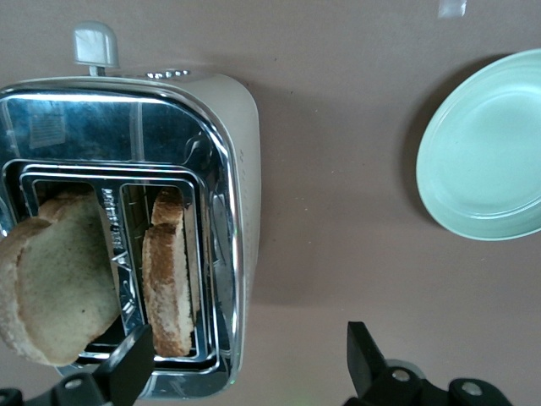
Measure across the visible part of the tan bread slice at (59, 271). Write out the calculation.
Real span ≈ 10.4 cm
Endpoints: (59, 195), (59, 364)
Span in the image = 364 − 195 = 169 px
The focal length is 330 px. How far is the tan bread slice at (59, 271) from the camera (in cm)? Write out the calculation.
Depth = focal length × real span / span in the image = 330 × 10.4 / 169 = 20.3 cm
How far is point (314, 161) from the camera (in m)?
0.367
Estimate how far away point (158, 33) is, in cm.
31.9
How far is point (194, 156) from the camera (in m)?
0.180
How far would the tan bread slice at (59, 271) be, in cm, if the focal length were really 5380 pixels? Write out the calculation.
Depth = focal length × real span / span in the image = 5380 × 10.4 / 169 = 331.1 cm
